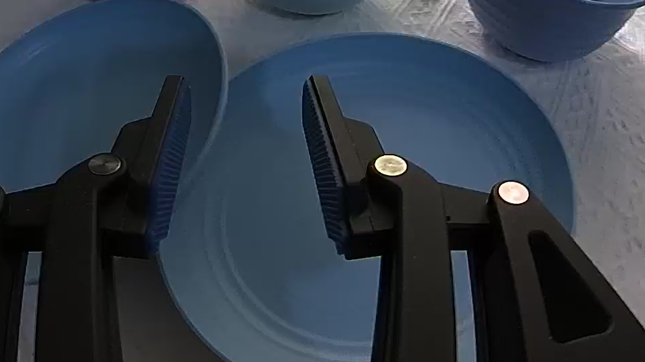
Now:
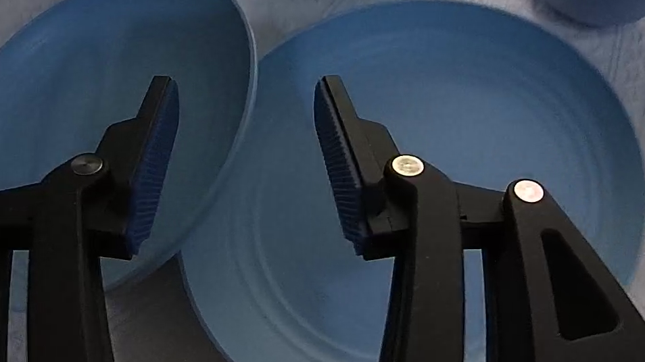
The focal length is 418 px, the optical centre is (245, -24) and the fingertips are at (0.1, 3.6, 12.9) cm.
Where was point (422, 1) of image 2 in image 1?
[381, 34]
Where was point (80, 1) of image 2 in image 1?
[69, 19]
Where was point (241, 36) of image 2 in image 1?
[215, 58]
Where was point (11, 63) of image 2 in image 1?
[4, 71]
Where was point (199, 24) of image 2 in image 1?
[178, 46]
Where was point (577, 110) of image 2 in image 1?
[515, 136]
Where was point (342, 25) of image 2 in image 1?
[307, 52]
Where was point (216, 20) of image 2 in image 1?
[193, 43]
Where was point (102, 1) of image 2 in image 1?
[90, 21]
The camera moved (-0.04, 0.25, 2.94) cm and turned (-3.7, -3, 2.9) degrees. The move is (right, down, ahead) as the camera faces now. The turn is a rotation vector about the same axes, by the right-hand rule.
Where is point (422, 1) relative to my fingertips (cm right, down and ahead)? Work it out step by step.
In image 1: (381, 34)
Lens distortion: too large to triangulate
Depth by eye: about 19.9 cm
Right of the camera: about 9.0 cm
Down from the camera: about 1.2 cm
Offset = (right, down, depth) - fingertips = (9.0, 1.2, 19.9) - (0.1, 3.6, 12.9) = (8.9, -2.4, 7.0) cm
Is that point where the fingertips would close? no
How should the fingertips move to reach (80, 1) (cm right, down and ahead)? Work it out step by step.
In image 1: (69, 19)
Lens distortion: too large to triangulate
Depth by eye: about 25.1 cm
Right of the camera: about -10.6 cm
Down from the camera: about 1.6 cm
Offset = (right, down, depth) - fingertips = (-10.6, 1.6, 25.1) - (0.1, 3.6, 12.9) = (-10.7, -2.0, 12.2) cm
Is that point where the fingertips would close? no
